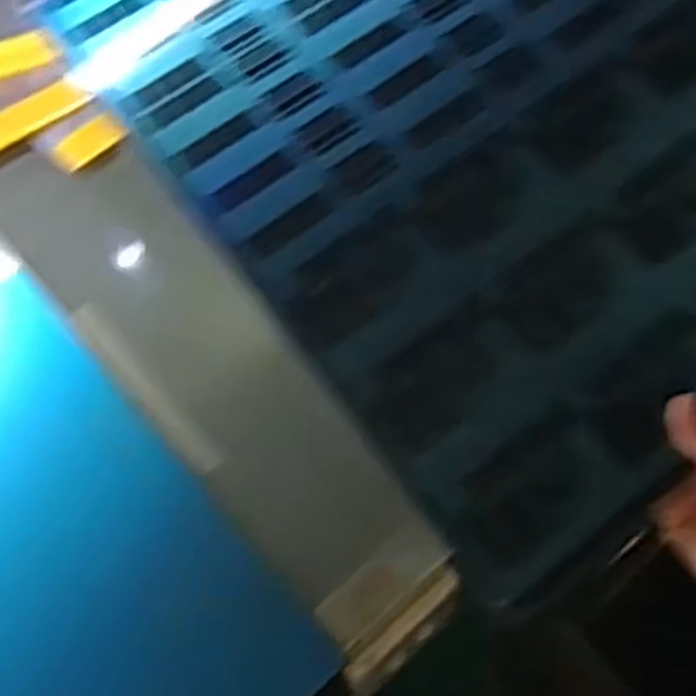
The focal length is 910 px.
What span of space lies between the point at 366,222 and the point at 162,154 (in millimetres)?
129

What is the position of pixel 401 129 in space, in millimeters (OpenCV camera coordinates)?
(31, -128, 523)

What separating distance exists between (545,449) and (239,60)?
0.301m

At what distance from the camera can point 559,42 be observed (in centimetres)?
53.1

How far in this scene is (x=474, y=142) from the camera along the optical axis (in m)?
0.515

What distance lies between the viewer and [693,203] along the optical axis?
48.6 cm

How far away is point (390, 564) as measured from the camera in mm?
551

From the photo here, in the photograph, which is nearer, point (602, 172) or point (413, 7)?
point (602, 172)

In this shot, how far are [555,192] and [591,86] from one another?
0.077 meters

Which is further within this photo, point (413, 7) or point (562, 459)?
point (413, 7)

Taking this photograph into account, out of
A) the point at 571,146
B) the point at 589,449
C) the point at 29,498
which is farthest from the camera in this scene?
the point at 29,498

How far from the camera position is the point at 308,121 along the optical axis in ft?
1.758

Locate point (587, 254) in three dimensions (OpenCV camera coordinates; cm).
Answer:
(13.0, -5.1, 48.2)

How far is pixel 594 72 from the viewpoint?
0.520 meters

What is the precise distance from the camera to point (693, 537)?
46.4cm

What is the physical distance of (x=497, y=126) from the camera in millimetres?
517

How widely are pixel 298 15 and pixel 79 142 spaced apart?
220 millimetres

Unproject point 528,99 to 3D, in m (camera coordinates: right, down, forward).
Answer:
(0.107, -0.147, 0.521)

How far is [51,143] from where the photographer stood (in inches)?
27.43

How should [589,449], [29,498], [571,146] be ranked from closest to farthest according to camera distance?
[589,449]
[571,146]
[29,498]

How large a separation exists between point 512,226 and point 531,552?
0.561ft

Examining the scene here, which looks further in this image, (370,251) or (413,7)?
(413,7)

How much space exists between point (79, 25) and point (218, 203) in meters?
0.181
